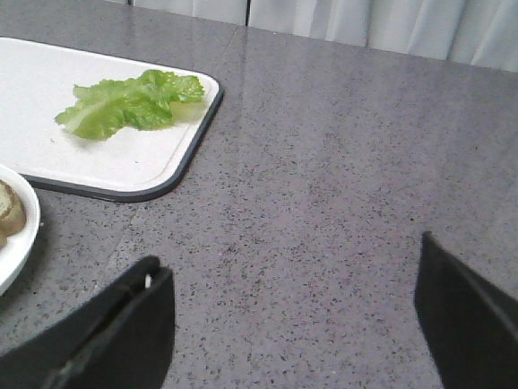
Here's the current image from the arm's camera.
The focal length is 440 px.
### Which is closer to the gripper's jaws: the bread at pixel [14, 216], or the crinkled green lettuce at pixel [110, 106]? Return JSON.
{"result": "bread"}

